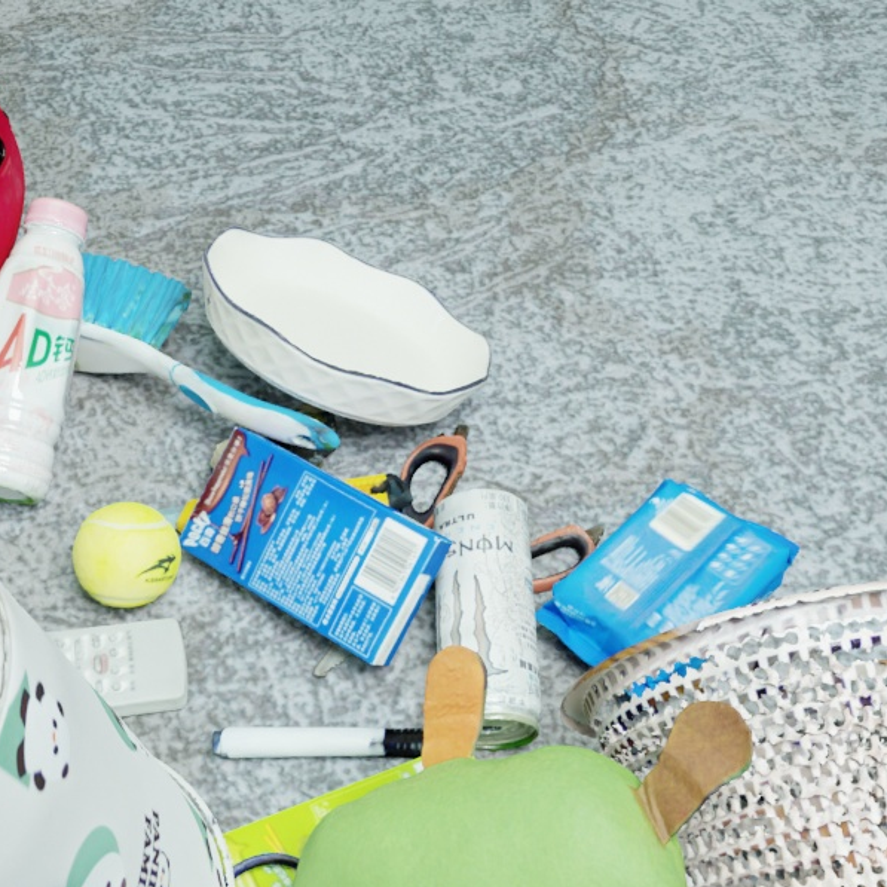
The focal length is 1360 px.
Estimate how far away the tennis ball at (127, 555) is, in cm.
83.4
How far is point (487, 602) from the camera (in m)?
0.768
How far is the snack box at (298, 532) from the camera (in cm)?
82.2
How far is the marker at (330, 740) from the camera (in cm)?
78.1
